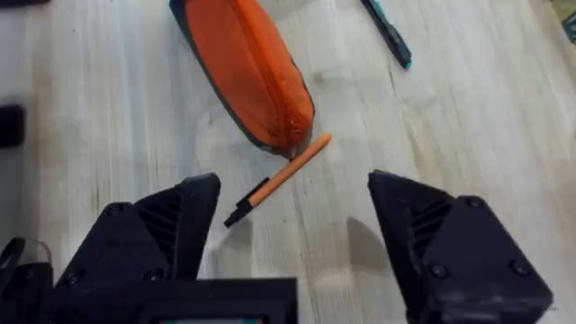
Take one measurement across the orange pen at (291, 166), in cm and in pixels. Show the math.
Real size: about 14.6 cm
Edge pixels: (224, 224), (330, 133)
Apparent size = sqrt((330 - 224)^2 + (224 - 133)^2) = 140 px
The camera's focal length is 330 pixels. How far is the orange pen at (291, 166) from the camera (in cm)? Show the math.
Depth = focal length * real size / apparent size = 330 * 14.6 / 140 = 34.4 cm
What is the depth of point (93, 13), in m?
0.39
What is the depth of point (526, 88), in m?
0.38
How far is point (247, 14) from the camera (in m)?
0.28
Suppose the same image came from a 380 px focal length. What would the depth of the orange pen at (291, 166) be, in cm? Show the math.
Depth = focal length * real size / apparent size = 380 * 14.6 / 140 = 39.6 cm
